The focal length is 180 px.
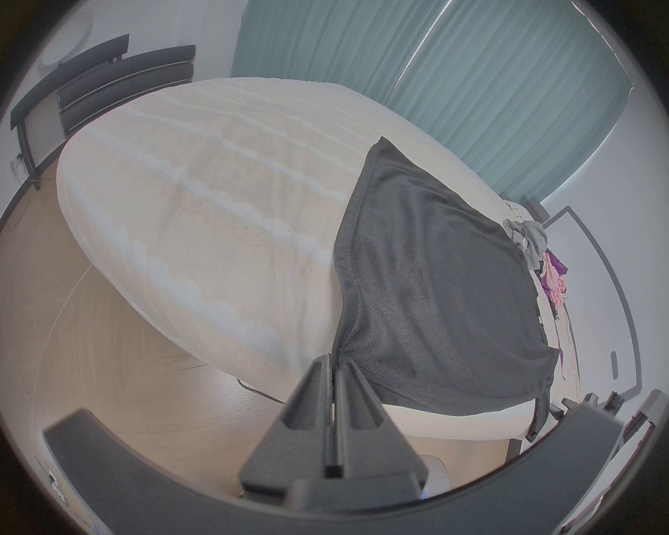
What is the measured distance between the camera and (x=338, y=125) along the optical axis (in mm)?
315

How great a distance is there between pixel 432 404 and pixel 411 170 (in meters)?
0.343

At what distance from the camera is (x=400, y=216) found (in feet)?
0.645

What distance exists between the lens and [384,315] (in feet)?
0.420

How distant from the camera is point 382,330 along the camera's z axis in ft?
0.398

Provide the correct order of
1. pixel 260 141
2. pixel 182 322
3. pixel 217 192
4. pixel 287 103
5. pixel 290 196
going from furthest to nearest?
pixel 287 103 → pixel 260 141 → pixel 290 196 → pixel 217 192 → pixel 182 322

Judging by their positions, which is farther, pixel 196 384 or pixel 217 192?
pixel 196 384

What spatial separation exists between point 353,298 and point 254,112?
13.18 inches

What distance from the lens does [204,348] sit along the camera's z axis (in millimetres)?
102

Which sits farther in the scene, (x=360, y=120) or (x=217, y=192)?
(x=360, y=120)

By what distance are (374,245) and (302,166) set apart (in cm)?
12.8

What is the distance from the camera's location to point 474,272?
0.217m

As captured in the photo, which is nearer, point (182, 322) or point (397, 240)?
point (182, 322)

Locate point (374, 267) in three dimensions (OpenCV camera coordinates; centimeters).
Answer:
(3.2, 0.0, 14.7)

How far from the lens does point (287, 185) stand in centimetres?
16.8

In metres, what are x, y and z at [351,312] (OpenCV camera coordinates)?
(0.011, 0.030, 0.117)

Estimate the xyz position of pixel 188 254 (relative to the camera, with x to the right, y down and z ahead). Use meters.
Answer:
(-0.100, -0.009, 0.103)

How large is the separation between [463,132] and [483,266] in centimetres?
160.6

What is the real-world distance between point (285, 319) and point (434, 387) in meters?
0.131

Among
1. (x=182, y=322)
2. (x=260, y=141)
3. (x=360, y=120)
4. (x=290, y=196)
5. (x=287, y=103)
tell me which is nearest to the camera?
(x=182, y=322)

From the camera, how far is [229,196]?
136 mm

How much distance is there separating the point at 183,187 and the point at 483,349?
34.4cm

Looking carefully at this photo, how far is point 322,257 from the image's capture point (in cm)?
14.2
